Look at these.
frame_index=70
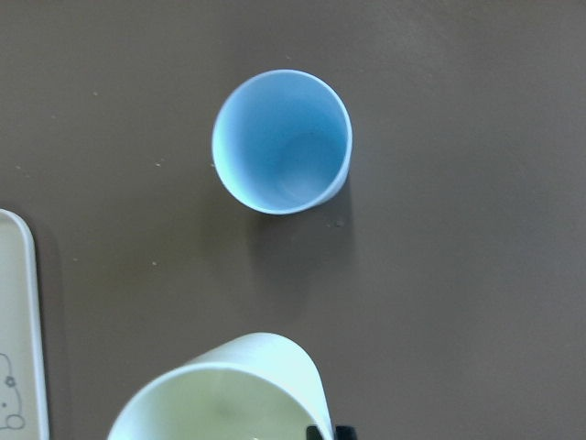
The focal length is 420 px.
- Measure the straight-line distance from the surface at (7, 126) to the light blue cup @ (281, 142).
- 28.1 centimetres
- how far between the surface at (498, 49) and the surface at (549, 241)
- 14.3 centimetres
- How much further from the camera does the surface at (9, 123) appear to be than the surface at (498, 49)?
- 9.7 centimetres
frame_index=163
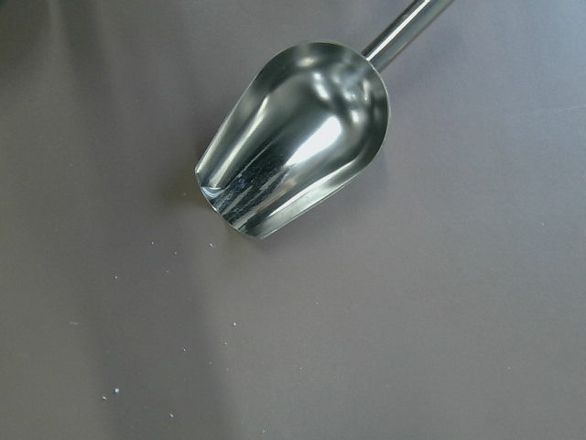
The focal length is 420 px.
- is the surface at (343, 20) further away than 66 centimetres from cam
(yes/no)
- No
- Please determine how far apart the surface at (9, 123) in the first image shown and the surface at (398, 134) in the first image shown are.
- 36.3 centimetres
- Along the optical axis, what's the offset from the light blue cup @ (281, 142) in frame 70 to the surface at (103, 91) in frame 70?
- 6.2 centimetres
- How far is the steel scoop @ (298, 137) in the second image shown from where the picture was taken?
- 29.6 centimetres
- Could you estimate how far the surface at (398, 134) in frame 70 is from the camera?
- 32.1 centimetres
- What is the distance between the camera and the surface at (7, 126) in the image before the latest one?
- 40.5 centimetres
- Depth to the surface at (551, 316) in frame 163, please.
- 33.6 centimetres
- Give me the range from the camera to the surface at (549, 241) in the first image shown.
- 29.4 centimetres
